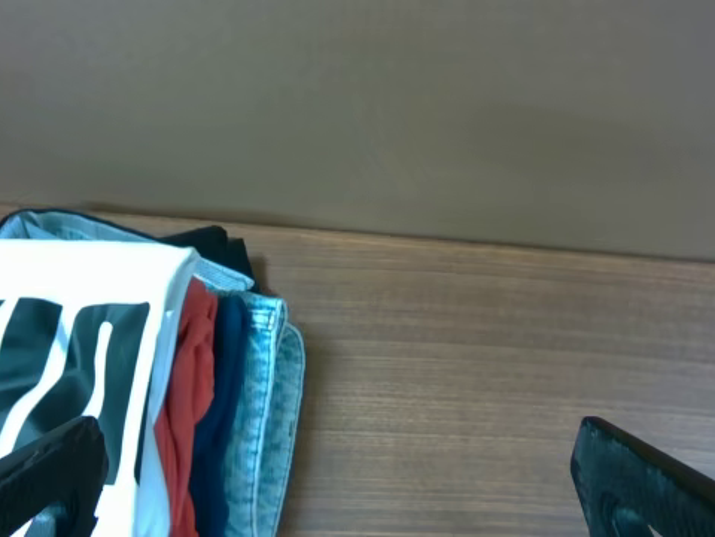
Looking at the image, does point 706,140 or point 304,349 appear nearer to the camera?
point 706,140

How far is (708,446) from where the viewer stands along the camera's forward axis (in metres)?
0.37

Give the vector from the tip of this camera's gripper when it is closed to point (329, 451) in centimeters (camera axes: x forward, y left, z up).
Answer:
(26.5, 1.7, -10.2)

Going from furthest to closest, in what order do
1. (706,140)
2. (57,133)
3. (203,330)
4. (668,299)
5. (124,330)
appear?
1. (668,299)
2. (57,133)
3. (706,140)
4. (203,330)
5. (124,330)

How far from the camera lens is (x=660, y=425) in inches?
14.76

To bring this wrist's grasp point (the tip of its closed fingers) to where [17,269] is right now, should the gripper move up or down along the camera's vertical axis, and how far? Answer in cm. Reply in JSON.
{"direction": "up", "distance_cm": 3.3}

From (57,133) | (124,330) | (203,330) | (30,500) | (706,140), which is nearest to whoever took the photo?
(30,500)

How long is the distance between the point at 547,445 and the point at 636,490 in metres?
0.32

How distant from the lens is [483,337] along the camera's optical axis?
406mm

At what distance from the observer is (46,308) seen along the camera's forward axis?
9.62 inches

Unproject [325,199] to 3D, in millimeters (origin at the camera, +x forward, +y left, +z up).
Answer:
(410, 28, 59)

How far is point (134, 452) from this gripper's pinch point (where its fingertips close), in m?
0.16

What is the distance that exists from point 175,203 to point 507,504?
1.198ft

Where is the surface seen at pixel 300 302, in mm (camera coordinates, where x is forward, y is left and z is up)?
(418, 50, -29)

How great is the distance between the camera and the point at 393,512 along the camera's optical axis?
341mm

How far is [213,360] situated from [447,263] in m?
0.23

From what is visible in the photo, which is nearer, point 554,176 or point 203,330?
point 203,330

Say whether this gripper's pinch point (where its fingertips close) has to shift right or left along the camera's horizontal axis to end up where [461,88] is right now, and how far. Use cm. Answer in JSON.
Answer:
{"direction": "right", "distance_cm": 6.7}

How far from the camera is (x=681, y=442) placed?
0.37 meters

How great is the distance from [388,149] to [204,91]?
0.13 m

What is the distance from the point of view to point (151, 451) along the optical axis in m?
0.22

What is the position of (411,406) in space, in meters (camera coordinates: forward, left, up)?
(0.377, -0.042, -0.107)

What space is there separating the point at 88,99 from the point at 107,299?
0.17 meters

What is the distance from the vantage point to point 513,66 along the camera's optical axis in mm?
278

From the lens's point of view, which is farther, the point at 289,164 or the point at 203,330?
the point at 289,164

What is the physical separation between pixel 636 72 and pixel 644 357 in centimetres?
23.5

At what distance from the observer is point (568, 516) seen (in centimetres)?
34.3
